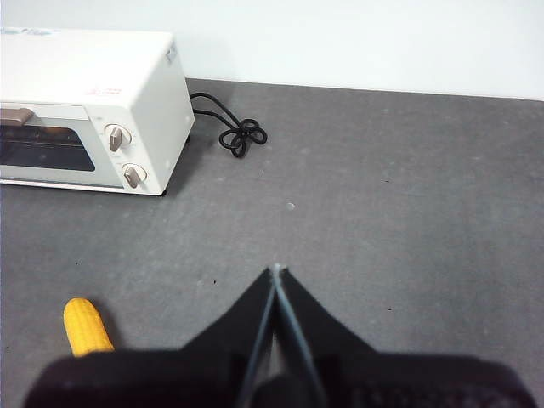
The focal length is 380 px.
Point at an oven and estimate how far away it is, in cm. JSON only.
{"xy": [144, 85], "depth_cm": 53.9}
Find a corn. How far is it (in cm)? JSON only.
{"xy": [87, 327], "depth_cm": 47.6}
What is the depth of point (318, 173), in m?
0.70
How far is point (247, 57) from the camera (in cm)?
85.3
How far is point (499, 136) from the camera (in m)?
0.76
